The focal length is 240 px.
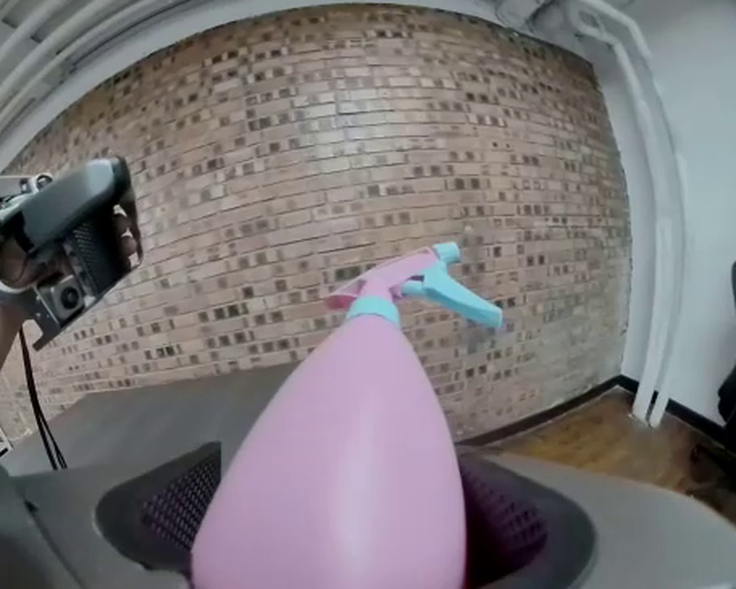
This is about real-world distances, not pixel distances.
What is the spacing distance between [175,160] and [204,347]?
2.699ft

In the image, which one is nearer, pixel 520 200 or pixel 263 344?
pixel 263 344

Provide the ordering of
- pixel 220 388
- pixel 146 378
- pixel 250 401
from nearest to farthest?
1. pixel 250 401
2. pixel 220 388
3. pixel 146 378

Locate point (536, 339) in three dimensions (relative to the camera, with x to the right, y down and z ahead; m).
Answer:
(0.900, 0.214, 1.173)

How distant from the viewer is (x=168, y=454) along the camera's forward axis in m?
0.393

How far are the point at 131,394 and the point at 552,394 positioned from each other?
7.344ft

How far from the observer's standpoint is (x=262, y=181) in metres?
0.858

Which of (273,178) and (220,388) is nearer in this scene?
(220,388)

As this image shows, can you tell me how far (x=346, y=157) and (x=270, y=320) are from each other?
0.717 meters

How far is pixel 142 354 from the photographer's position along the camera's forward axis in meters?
0.832

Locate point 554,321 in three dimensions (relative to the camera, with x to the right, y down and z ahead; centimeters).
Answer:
(101.7, 12.1, 118.3)

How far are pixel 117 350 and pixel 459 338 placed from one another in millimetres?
1673

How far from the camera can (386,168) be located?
0.937 metres

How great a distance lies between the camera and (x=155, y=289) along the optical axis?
818mm

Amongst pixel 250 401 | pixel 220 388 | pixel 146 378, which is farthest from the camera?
pixel 146 378

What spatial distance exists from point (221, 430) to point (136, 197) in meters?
1.043

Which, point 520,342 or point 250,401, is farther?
point 520,342

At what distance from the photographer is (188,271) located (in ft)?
2.757

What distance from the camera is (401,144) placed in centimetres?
93.5

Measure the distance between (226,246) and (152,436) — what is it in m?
0.726

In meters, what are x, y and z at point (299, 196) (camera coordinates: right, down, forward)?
(-0.254, -0.385, 0.892)

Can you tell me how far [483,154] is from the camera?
100.0cm

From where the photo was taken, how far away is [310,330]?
962 millimetres
